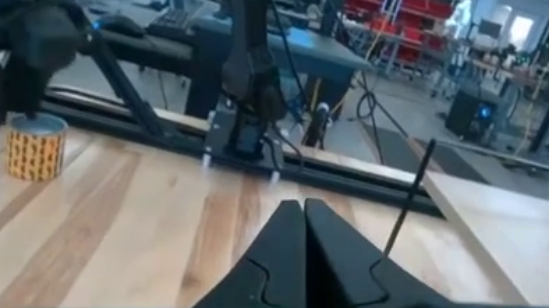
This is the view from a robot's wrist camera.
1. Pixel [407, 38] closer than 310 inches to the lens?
Yes.
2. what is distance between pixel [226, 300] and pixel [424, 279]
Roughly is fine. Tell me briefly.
Estimated: 22 inches.
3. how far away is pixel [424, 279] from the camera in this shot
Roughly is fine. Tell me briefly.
22 inches, roughly.
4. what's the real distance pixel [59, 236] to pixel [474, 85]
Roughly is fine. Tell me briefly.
Roughly 170 inches in a straight line.
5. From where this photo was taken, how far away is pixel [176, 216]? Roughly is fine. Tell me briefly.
It's about 21 inches away.
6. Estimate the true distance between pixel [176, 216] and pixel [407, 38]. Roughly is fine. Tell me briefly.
Close to 171 inches.
